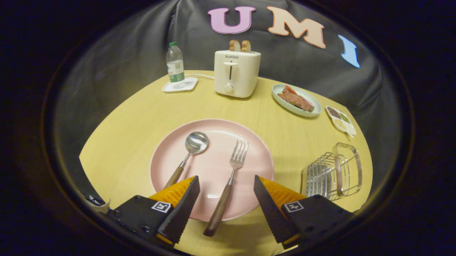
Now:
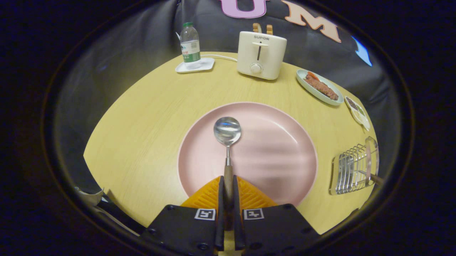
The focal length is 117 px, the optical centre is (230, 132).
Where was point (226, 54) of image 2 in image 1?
[210, 73]
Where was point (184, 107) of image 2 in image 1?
[164, 123]
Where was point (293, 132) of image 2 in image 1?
[254, 145]
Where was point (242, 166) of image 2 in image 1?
[203, 173]
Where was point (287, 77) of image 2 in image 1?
[263, 93]
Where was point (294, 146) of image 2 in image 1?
[253, 157]
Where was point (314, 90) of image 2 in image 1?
[286, 103]
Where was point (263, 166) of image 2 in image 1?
[222, 175]
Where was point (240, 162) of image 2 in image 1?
[202, 170]
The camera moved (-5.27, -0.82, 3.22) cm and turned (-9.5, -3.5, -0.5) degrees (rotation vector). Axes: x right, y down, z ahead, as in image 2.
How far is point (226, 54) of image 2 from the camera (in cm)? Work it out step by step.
Match in image 1: (210, 73)
Lens distortion: too large to triangulate
Depth by eye ≈ 45.0 cm
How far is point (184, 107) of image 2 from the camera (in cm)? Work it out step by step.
Match in image 1: (164, 123)
Lens distortion: too large to triangulate
Depth by eye ≈ 23.4 cm
